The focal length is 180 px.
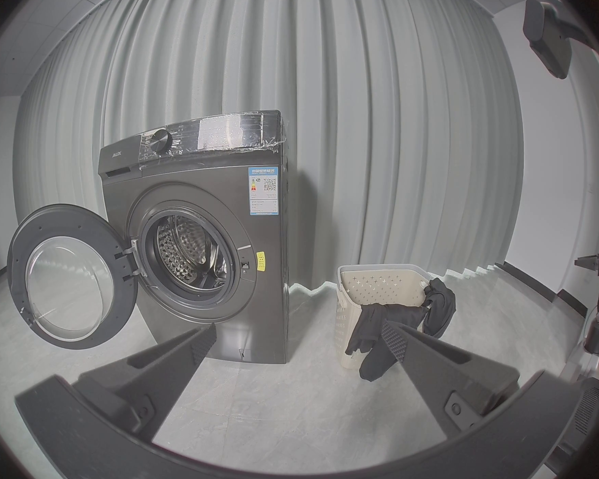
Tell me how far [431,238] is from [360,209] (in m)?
0.581

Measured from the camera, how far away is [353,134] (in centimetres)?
82.6

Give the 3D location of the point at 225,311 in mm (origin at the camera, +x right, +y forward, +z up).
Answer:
(-228, 503, -223)

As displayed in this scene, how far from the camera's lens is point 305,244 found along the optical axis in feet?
3.327

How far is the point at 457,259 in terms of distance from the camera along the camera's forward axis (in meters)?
1.150

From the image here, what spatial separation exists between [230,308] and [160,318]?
1.049 feet

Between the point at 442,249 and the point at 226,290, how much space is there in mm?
1422

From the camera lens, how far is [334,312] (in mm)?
912

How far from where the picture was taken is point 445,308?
1.441 feet

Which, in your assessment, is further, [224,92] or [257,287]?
[224,92]

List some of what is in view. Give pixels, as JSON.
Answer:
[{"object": "panelled ceiling", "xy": [32, 49]}]

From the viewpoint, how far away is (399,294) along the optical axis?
72.9 cm

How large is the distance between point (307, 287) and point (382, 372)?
2.202 ft

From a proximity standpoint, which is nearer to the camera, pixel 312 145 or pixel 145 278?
pixel 145 278

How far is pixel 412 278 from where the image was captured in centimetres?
68.5

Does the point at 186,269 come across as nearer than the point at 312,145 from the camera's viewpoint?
Yes

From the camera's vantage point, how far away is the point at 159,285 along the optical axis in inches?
18.85

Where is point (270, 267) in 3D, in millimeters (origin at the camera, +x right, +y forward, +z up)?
(-75, 449, -71)
